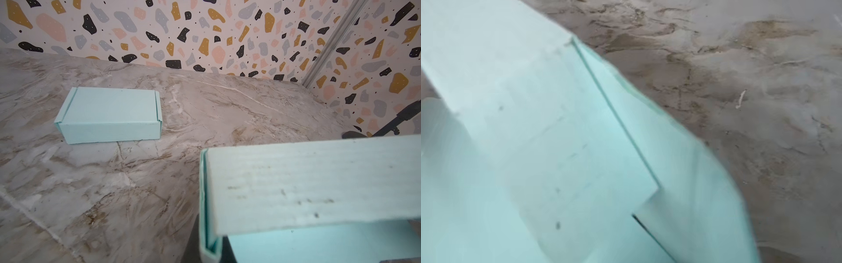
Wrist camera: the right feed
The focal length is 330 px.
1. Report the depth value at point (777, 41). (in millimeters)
339
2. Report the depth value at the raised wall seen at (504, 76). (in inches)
3.2
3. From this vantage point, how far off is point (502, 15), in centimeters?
9.7
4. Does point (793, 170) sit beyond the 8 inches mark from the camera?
Yes.
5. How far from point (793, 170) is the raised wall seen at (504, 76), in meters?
0.263
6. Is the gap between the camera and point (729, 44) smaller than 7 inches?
No.
